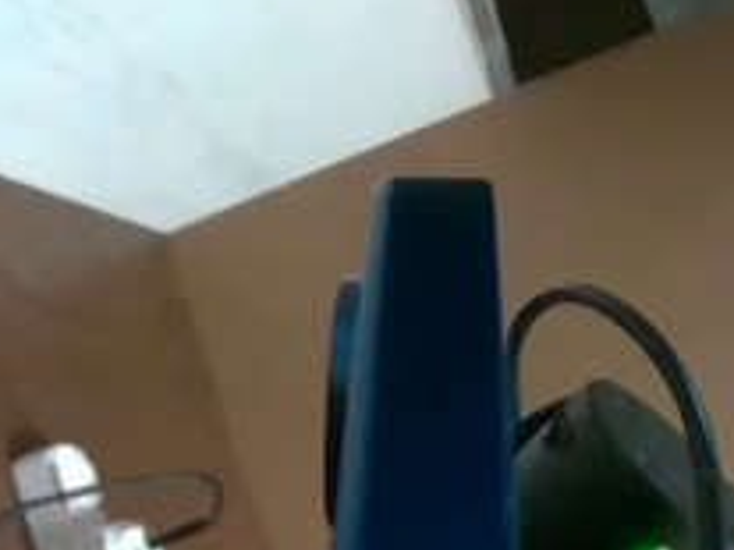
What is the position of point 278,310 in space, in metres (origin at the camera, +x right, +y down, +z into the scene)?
(-0.086, 0.035, 1.144)

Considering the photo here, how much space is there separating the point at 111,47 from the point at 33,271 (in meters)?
0.22

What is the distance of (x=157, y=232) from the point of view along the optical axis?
3.796ft

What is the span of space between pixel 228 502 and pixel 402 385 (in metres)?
1.01

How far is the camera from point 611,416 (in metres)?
0.28

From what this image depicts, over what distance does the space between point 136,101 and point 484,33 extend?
290 mm

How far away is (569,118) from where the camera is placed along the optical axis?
107.5 cm

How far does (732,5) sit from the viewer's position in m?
1.05

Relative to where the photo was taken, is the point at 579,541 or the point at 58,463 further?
the point at 58,463

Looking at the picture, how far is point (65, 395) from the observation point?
0.82 meters

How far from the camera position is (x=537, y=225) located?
42.34 inches

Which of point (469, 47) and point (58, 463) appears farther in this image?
point (469, 47)

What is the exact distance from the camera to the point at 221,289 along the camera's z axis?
3.806ft

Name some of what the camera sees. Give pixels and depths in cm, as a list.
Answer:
- phone [430, 544]: 7.4 cm

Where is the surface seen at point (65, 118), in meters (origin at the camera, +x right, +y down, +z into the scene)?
(-0.203, -0.106, 0.786)

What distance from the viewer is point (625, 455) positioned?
26.4 centimetres

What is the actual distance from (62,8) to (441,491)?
0.60 m
